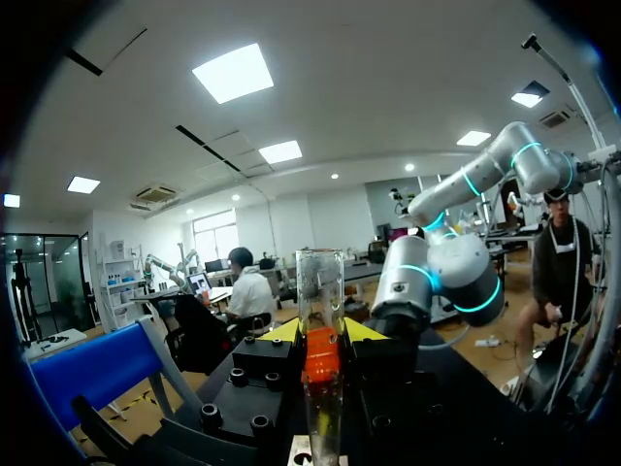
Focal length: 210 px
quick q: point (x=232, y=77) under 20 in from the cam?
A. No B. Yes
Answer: A
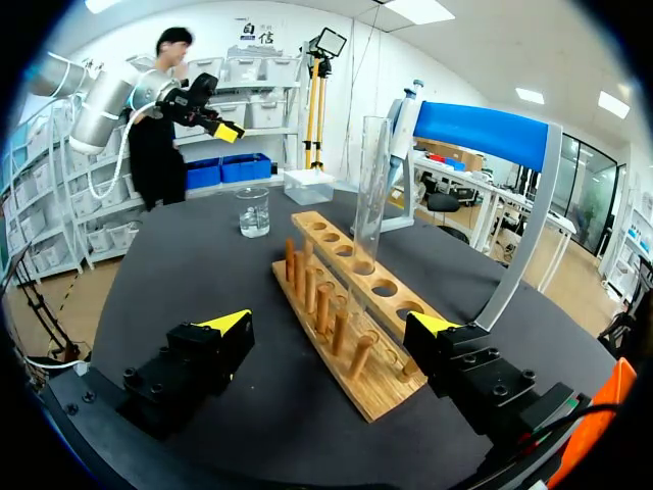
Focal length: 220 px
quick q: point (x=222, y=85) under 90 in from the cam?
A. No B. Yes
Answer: B
